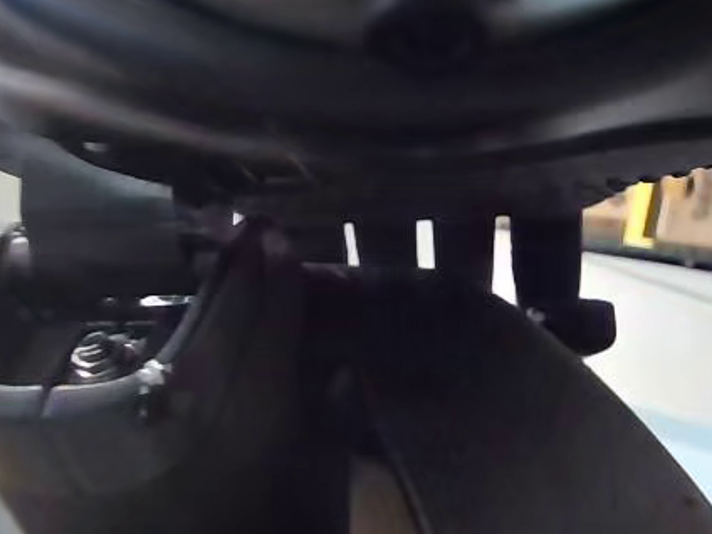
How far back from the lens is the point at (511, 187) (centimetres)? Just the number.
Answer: 7
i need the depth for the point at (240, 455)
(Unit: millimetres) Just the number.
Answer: 65
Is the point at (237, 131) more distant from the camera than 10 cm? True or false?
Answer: false
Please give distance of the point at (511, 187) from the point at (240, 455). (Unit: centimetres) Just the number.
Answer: 5
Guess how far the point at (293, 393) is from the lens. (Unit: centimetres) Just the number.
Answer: 7
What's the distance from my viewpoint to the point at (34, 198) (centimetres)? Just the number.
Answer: 7
